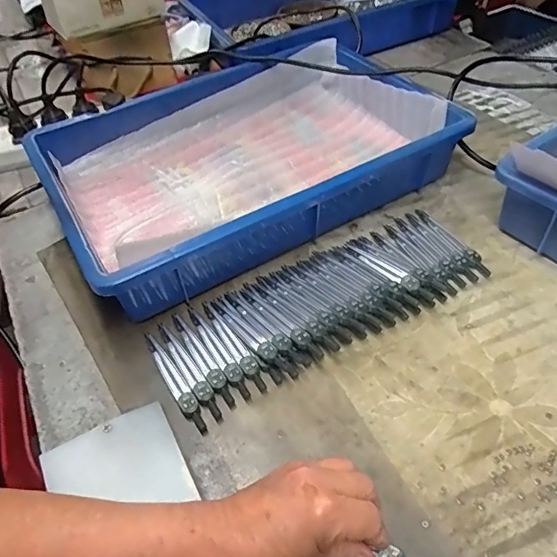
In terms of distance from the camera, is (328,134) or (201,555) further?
(328,134)

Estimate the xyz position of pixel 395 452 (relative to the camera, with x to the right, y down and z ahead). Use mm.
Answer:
(87, 129, 349)

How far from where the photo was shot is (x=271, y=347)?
0.393 m

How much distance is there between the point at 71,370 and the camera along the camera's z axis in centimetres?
40.9

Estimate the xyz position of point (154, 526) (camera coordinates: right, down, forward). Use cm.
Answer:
(-6.9, 13.8, 26.2)

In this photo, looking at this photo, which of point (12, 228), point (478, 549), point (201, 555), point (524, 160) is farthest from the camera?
point (12, 228)

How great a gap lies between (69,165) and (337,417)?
0.424 m

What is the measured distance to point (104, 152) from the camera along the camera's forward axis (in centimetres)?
57.1

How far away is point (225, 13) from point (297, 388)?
2.553ft

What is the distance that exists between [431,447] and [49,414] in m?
0.299

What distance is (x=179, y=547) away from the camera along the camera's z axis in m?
0.256

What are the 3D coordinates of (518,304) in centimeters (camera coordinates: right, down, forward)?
(22.1, 2.4, 43.3)

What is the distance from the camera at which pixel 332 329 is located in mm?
408

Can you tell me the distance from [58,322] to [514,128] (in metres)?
0.591

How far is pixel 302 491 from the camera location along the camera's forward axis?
0.269 m

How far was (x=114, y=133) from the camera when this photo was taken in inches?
23.01

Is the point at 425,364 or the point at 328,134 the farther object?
the point at 328,134

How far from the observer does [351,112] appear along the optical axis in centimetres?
64.2

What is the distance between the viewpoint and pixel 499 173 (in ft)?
1.450

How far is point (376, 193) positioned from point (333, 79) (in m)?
0.234

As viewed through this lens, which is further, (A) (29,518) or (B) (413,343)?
(B) (413,343)

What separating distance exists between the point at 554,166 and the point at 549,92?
303mm

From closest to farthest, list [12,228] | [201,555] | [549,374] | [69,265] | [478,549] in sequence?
[201,555] → [478,549] → [549,374] → [69,265] → [12,228]
